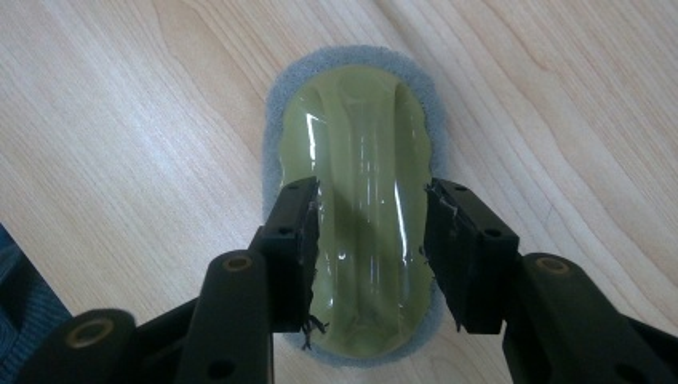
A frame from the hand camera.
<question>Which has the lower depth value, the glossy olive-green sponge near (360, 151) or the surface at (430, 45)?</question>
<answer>Of the glossy olive-green sponge near (360, 151) and the surface at (430, 45), the one in front from the camera's view is the glossy olive-green sponge near (360, 151).</answer>
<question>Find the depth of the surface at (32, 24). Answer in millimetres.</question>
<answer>From the look of it, the surface at (32, 24) is 165 millimetres from the camera.</answer>
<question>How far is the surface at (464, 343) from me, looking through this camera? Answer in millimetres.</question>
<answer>The surface at (464, 343) sits 171 millimetres from the camera.</answer>
